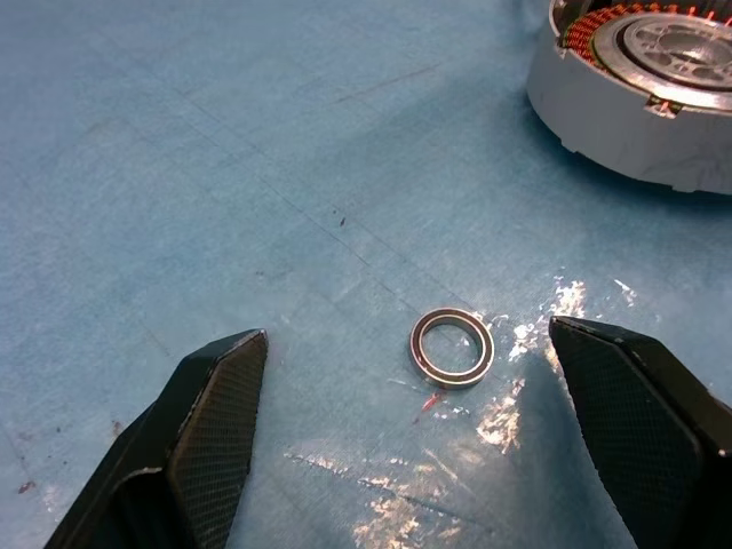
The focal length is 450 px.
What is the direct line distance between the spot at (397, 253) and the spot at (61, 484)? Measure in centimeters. 9.9
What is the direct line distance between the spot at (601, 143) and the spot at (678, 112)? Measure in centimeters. 2.1
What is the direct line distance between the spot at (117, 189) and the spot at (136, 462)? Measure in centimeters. 12.0
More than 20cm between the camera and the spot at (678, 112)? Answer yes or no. no
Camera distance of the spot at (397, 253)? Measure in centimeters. 13.5
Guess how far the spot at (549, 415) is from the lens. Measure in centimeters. 10.6
